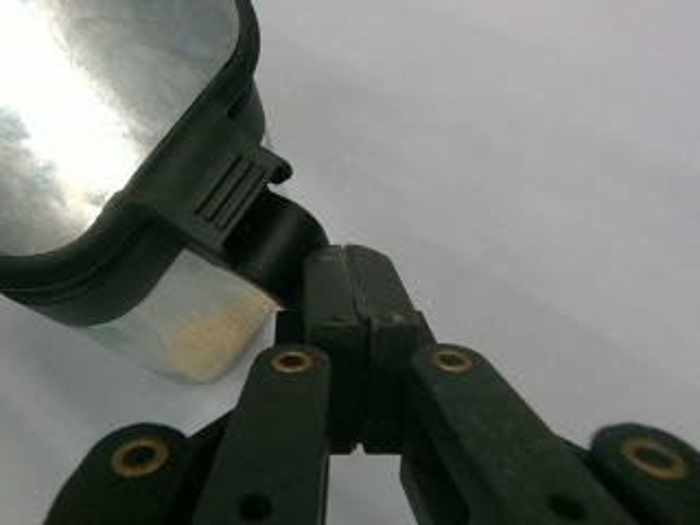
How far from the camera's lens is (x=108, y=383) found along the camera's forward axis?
161 millimetres

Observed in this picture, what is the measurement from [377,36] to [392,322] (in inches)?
7.41

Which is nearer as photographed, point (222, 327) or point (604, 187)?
point (222, 327)

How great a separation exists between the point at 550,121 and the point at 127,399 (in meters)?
0.187

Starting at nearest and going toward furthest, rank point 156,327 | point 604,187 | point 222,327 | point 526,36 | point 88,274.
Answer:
point 88,274 < point 156,327 < point 222,327 < point 604,187 < point 526,36

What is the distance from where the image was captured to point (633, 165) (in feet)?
0.585

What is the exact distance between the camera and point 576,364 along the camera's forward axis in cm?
14.9

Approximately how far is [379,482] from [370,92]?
0.154 metres

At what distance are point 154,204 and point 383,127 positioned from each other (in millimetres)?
127

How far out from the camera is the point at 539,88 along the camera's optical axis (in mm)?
199

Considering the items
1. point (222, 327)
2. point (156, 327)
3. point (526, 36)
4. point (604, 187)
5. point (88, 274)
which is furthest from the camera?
point (526, 36)

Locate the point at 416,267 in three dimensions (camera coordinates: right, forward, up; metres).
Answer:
(0.023, 0.169, -0.002)

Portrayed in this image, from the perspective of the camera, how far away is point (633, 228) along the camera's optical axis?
16.7cm

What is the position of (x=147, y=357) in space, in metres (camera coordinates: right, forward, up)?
(-0.060, 0.135, -0.028)

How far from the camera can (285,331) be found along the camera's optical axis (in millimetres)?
81

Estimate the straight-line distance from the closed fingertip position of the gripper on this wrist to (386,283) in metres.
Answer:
0.027

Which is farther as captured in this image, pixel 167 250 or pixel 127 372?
pixel 127 372

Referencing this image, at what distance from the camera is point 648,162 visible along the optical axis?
0.178 meters

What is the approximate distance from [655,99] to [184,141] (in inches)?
7.10

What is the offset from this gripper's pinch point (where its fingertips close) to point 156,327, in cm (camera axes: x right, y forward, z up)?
(-5.0, 1.1, -1.1)

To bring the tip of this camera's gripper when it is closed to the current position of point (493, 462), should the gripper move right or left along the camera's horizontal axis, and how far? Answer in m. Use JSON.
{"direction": "right", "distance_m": 0.017}

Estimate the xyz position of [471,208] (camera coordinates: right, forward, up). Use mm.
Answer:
(43, 177, 19)

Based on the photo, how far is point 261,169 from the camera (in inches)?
3.31

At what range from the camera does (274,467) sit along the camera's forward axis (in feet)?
0.164

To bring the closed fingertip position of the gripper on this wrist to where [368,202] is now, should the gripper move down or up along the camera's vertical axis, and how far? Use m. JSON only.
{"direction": "up", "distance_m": 0.029}

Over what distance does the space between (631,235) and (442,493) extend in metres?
0.136

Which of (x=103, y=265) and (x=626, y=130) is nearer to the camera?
(x=103, y=265)
